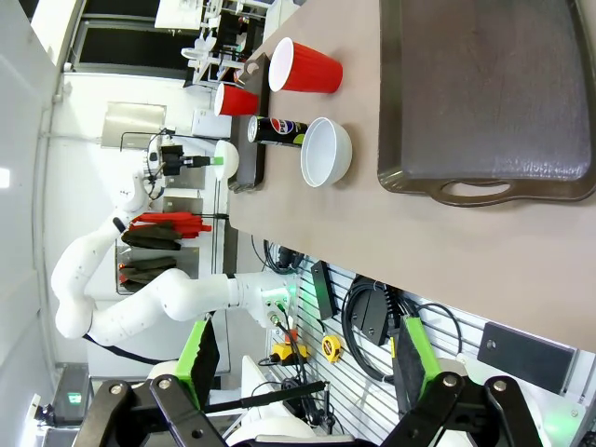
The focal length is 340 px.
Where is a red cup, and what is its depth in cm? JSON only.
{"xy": [299, 69], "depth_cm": 50.6}
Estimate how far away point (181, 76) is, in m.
3.617
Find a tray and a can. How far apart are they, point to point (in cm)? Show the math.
Tray: pixel (487, 79), depth ≈ 29.4 cm
Can: pixel (267, 130), depth ≈ 60.9 cm
Difference across the image ≈ 26.1 cm
Depth difference = 60.9 - 29.4 = 31.5 cm
Distance = √(difference across the image² + depth difference²) = √(26.1² + 31.5²) = 40.9 cm
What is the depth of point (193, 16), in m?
2.302
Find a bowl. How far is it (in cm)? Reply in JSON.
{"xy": [319, 142], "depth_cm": 57.1}
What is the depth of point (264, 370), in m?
1.236
